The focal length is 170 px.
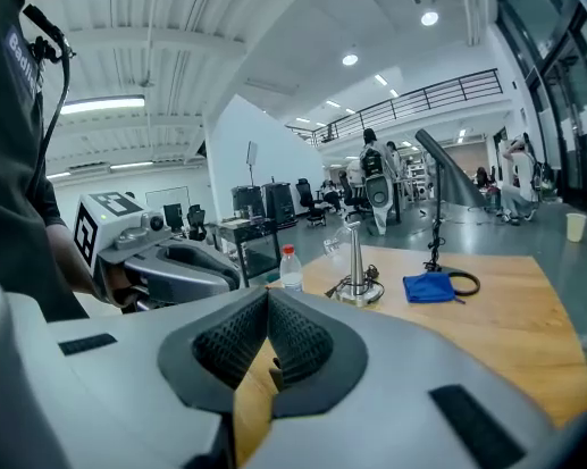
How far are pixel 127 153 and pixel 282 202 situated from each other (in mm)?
4341

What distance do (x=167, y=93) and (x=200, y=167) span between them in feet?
9.178

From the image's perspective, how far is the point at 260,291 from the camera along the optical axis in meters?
0.102

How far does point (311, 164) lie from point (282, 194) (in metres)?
1.815

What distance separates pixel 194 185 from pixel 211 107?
8.663 feet

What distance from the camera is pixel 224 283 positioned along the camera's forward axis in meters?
0.142

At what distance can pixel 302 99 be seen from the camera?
3910 mm

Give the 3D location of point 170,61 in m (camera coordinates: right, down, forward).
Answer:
(-1.431, -2.028, 1.102)

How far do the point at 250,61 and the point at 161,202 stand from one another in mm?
3976

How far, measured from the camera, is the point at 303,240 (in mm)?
3016

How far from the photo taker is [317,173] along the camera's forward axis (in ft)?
16.634

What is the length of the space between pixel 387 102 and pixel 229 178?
5586 millimetres

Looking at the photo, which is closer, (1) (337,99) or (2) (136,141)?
(2) (136,141)

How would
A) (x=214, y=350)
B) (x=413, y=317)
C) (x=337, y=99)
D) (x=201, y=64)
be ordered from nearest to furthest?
(x=214, y=350) < (x=413, y=317) < (x=201, y=64) < (x=337, y=99)

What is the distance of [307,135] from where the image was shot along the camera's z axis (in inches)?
206.42

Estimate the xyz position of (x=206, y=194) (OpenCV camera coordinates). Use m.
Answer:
(-2.540, -1.118, 4.487)

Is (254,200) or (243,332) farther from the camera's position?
(254,200)

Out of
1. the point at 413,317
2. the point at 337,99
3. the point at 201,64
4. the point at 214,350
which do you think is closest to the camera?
the point at 214,350

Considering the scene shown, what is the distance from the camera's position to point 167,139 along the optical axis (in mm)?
3154

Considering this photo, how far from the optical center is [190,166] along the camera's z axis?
4135mm

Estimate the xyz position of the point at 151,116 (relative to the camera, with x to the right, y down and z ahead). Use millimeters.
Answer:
(-2589, -2109, 2048)

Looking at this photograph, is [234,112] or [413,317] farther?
[234,112]

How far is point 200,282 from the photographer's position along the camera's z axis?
13.2 centimetres
